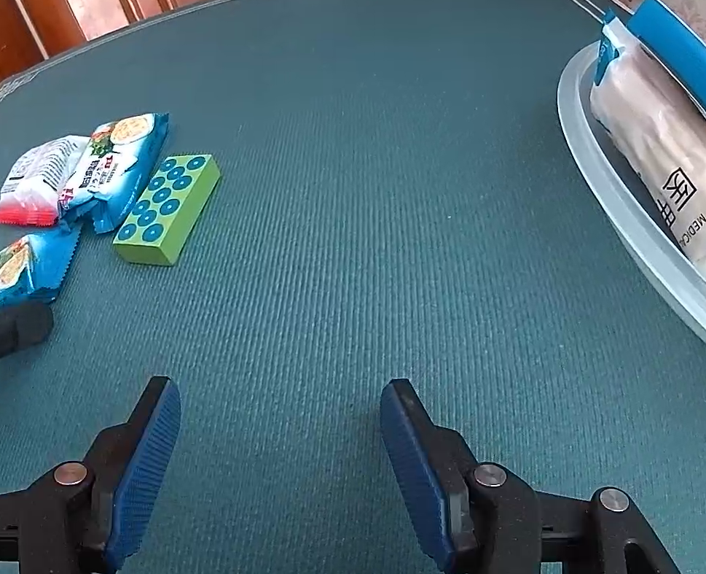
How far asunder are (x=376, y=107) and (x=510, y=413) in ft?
0.576

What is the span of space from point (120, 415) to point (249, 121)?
180mm

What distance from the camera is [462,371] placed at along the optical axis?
13.9 centimetres

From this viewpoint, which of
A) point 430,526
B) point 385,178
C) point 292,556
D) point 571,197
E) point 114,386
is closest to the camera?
point 430,526

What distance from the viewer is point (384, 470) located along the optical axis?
0.407ft

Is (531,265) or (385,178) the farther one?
(385,178)

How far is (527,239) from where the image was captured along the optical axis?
166 millimetres

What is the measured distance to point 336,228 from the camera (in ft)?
0.605

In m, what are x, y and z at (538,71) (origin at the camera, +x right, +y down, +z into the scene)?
(0.119, -0.128, 0.236)

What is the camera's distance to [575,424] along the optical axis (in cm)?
12.2

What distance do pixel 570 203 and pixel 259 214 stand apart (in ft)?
0.450

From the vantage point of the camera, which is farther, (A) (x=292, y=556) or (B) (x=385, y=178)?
(B) (x=385, y=178)

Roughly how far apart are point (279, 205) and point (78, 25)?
3.049 feet

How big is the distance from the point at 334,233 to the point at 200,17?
1.221 ft

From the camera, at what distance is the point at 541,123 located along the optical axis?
20.6 cm

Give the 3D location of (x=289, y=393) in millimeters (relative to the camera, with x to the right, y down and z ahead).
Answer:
(-20, 35, 143)

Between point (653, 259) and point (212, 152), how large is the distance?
21.9cm

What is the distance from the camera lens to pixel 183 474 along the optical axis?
129 mm

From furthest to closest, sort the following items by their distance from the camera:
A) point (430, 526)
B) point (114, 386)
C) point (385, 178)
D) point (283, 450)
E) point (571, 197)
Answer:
point (385, 178) → point (571, 197) → point (114, 386) → point (283, 450) → point (430, 526)

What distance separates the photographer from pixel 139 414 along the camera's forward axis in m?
0.092

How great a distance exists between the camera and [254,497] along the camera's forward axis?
0.404 feet

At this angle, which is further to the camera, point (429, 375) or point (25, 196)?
point (25, 196)

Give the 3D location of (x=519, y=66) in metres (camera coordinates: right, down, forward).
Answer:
(0.109, -0.133, 0.242)
